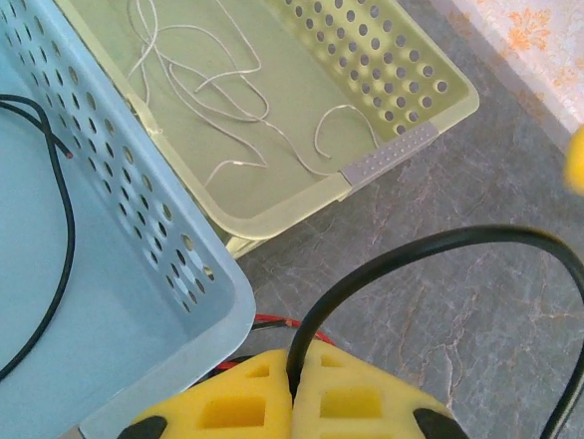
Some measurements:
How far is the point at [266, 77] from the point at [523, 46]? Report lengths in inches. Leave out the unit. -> 14.6
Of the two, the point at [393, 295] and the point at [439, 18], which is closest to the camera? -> point at [393, 295]
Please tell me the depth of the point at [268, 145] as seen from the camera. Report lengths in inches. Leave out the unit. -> 10.9
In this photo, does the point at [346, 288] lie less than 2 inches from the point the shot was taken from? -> no
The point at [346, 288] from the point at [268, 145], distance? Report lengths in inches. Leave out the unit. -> 8.2
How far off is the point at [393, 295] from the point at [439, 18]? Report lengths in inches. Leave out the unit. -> 14.9
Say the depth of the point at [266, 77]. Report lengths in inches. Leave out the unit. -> 12.1
